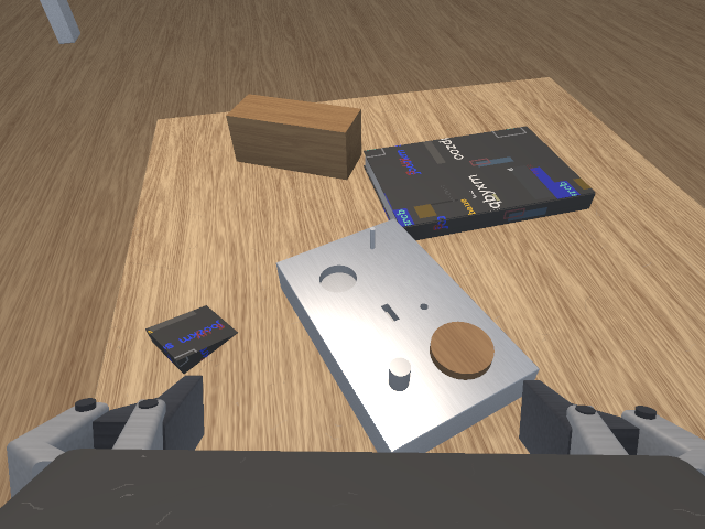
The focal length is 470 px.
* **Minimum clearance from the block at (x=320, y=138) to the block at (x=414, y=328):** 125 mm
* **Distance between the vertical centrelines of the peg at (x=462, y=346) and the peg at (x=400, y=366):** 53 mm
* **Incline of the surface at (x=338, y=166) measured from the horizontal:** 90 deg
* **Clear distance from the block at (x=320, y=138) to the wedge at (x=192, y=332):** 225 mm
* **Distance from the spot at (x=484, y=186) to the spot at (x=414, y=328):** 224 mm
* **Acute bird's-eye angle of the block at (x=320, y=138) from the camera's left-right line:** 18 deg
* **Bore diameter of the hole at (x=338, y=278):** 33 mm
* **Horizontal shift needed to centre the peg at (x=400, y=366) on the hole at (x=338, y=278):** 111 mm
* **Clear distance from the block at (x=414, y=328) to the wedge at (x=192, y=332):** 52 mm
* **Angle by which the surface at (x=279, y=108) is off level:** 0 deg
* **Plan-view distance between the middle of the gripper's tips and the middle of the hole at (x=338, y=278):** 208 mm
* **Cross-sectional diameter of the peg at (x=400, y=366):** 15 mm
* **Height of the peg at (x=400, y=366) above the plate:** 20 mm
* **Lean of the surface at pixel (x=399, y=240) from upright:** 90 deg
